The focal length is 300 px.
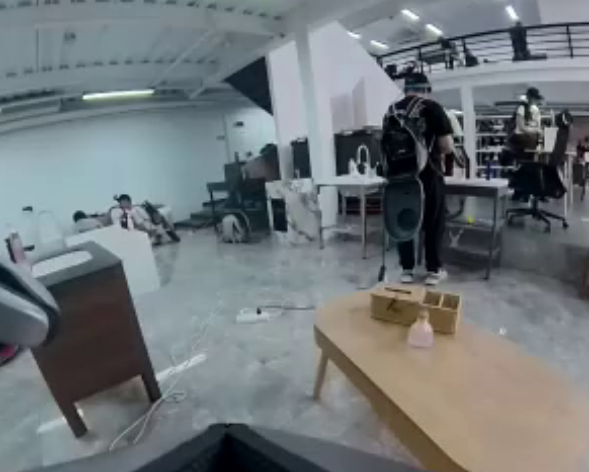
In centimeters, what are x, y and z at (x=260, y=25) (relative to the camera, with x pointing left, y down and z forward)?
(34.6, -280.2, 373.6)

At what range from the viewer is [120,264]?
1150 millimetres

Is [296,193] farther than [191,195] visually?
No

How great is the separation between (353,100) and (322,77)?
1904mm

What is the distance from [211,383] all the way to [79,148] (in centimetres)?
577.9

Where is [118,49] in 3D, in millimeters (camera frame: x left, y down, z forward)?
(2325, -2738, 3600)

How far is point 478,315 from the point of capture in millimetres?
2051

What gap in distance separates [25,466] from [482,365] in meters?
1.931

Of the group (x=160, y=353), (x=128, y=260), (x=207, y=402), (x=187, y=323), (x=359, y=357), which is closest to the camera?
(x=359, y=357)

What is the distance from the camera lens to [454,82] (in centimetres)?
773.5

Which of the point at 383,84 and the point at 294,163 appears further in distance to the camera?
the point at 383,84

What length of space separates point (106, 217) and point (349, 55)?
5.388m

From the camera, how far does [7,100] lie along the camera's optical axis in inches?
138.22

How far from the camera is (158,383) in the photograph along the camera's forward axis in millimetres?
1480

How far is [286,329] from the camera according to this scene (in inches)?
80.61

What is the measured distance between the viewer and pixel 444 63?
818.2 centimetres

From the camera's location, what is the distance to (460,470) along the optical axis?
0.548m

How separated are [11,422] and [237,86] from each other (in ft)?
20.045

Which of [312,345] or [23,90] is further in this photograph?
[23,90]

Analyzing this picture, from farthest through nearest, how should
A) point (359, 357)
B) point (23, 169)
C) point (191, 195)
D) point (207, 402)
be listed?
1. point (191, 195)
2. point (23, 169)
3. point (207, 402)
4. point (359, 357)

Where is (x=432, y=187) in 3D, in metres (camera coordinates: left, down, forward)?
(-1.073, -0.388, 2.388)

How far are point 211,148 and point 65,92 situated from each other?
3.453 m

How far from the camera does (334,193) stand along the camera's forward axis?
4267 millimetres
